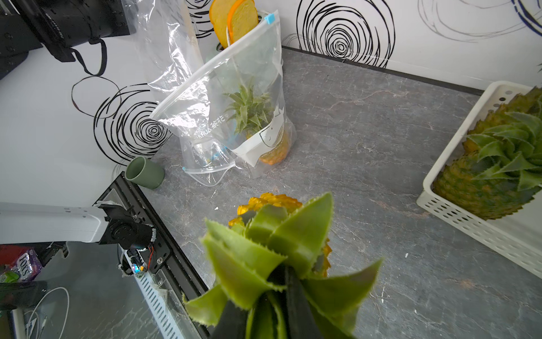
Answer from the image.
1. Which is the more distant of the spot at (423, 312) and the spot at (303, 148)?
the spot at (303, 148)
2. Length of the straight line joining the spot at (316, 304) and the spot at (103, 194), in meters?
0.890 meters
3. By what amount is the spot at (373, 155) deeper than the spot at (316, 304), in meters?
0.371 meters
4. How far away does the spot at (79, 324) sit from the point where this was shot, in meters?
0.514 meters
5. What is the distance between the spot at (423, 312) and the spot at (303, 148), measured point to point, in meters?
0.378 meters
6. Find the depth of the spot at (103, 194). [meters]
0.707 meters
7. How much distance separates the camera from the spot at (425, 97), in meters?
0.465 meters
